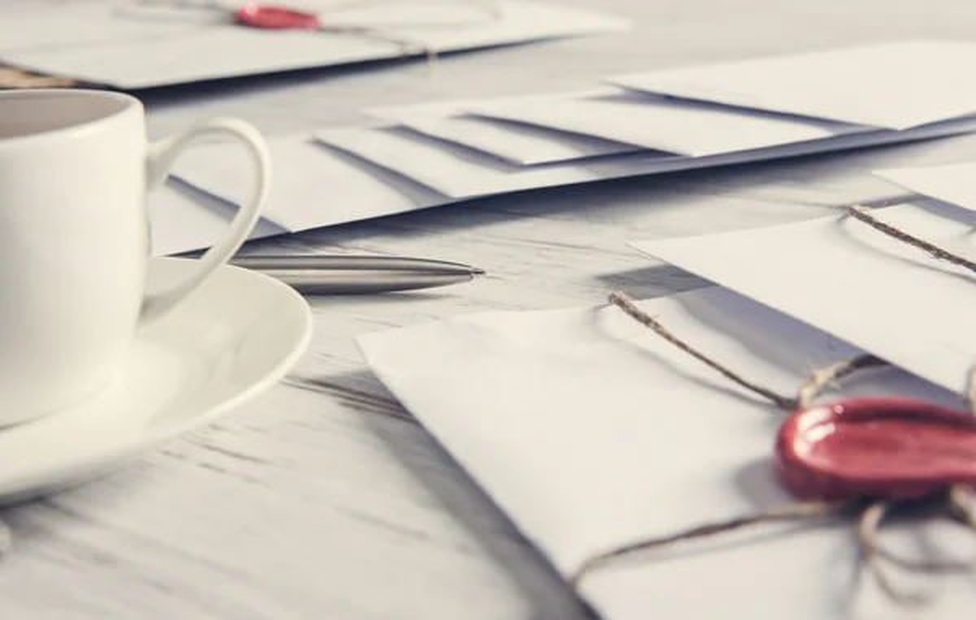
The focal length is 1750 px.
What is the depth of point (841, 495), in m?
0.340
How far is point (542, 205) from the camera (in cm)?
55.6
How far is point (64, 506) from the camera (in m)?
0.370
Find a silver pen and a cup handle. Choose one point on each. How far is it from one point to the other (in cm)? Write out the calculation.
Silver pen: at (357, 272), depth ≈ 46.6 cm
Cup handle: at (239, 220), depth ≈ 43.0 cm
Gap in the image plane ≈ 2.9 cm
Depth gap = 46.6 - 43.0 = 3.6 cm
Distance = √(gap in the image plane² + depth gap²) = √(2.9² + 3.6²) = 4.6 cm
